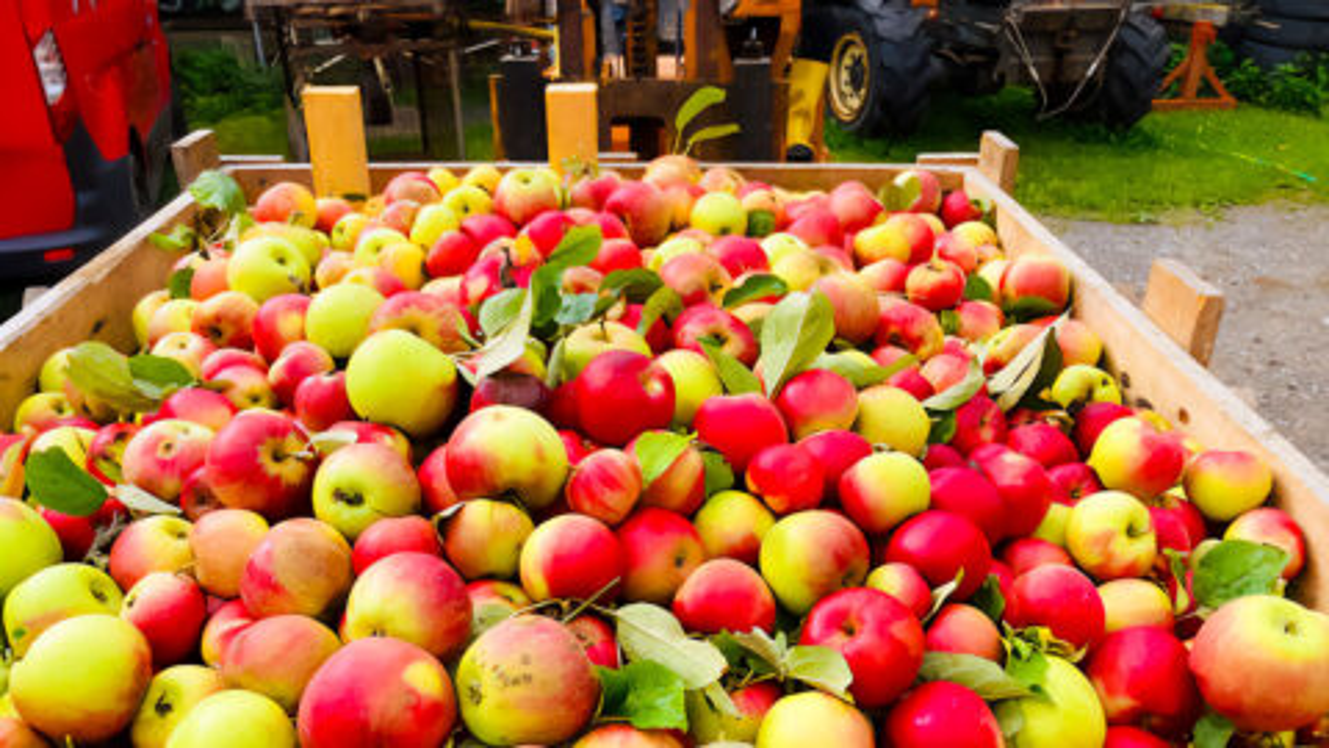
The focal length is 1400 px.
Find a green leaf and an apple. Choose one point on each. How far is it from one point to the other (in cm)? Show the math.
Green leaf: pixel (973, 674), depth ≈ 85.0 cm
Apple: pixel (411, 605), depth ≈ 83.7 cm
Difference in the image plane ≈ 34.1 cm
Depth difference = 85.0 − 83.7 = 1.3 cm
Distance = √(difference in the image plane² + depth difference²) = √(34.1² + 1.3²) = 34.1 cm
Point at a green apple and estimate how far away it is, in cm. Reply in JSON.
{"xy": [402, 383], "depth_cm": 100.1}
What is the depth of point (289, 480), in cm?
96.1
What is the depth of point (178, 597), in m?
0.894
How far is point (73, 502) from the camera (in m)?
0.956
